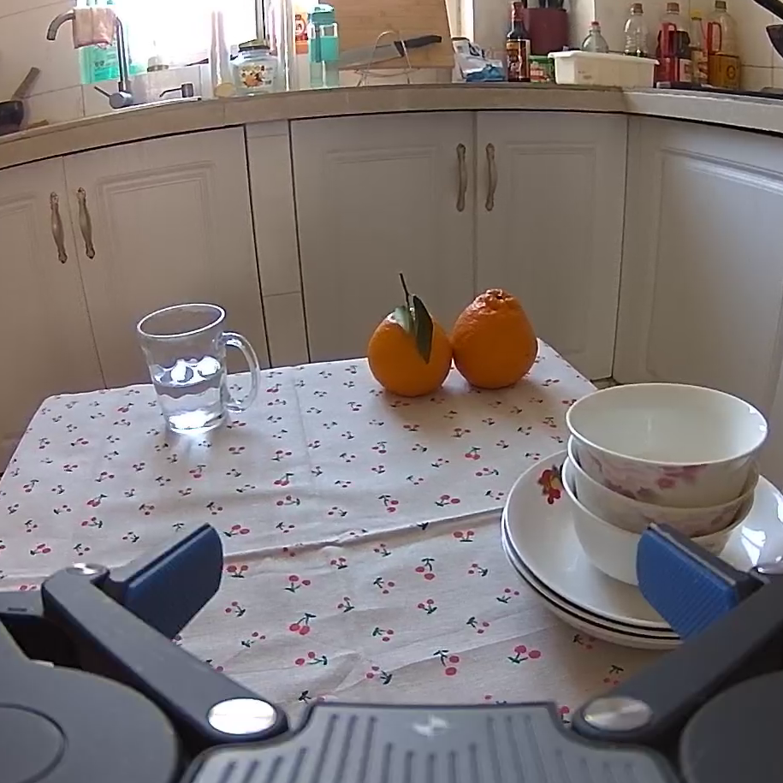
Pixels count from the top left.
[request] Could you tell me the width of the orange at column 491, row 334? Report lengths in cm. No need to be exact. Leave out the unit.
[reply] 8
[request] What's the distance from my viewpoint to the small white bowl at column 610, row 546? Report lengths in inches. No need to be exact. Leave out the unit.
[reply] 12
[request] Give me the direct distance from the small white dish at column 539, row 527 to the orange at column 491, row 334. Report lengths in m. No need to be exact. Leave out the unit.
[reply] 0.24
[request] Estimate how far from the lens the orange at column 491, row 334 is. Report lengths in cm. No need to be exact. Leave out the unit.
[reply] 58
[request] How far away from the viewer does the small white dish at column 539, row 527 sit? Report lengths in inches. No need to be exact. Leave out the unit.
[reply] 15
